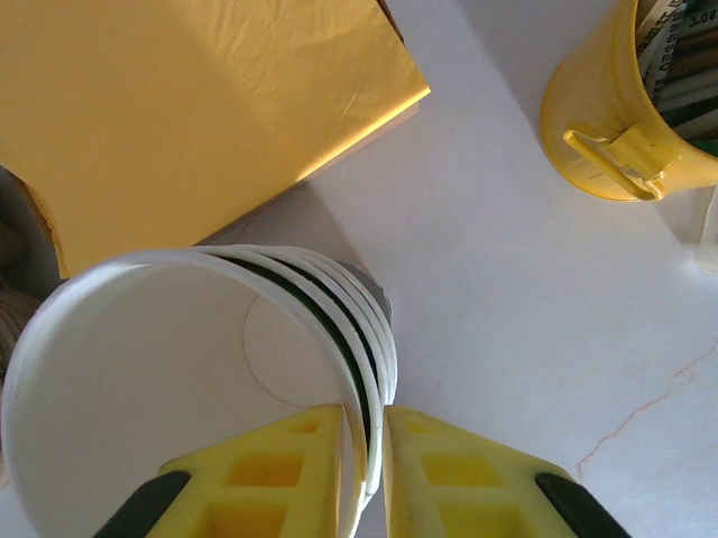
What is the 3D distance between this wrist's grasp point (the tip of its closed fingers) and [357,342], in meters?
0.020

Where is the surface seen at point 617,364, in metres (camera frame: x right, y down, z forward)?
(0.146, 0.054, 0.245)

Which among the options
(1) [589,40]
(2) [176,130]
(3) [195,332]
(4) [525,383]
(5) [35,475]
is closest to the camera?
(5) [35,475]

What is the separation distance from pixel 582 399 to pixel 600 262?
0.079m

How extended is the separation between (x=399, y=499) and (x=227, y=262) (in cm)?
5.6

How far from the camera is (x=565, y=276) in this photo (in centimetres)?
24.6

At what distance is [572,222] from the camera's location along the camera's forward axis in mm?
244

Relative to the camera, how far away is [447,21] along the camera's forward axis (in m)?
0.247

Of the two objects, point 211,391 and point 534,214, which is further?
point 534,214

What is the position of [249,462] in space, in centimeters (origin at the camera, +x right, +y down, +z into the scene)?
(-1.7, 3.1, 7.0)

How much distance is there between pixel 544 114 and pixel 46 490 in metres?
0.257

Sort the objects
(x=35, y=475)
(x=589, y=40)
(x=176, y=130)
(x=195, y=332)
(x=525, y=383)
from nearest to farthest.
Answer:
1. (x=35, y=475)
2. (x=195, y=332)
3. (x=589, y=40)
4. (x=176, y=130)
5. (x=525, y=383)

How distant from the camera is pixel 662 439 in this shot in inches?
9.62

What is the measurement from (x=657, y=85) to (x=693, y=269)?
0.374 feet

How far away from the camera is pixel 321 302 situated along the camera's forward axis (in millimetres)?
103

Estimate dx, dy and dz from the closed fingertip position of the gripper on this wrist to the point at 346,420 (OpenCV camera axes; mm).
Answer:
(-4, -2, -1)

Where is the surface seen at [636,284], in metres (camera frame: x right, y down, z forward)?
(0.154, 0.008, 0.240)

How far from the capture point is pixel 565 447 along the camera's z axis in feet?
0.832

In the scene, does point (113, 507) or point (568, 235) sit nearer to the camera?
point (113, 507)

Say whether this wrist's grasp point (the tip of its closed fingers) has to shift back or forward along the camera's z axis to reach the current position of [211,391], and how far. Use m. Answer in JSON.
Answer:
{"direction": "forward", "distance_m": 0.058}

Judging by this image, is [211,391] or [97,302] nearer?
[97,302]

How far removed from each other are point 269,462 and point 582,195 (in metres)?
0.231

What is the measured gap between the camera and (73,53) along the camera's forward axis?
0.226m

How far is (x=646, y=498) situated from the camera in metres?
0.248

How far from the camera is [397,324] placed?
0.869 ft

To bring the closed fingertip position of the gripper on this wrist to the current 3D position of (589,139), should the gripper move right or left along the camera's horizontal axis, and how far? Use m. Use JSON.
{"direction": "right", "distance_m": 0.088}

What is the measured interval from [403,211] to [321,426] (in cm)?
19.3
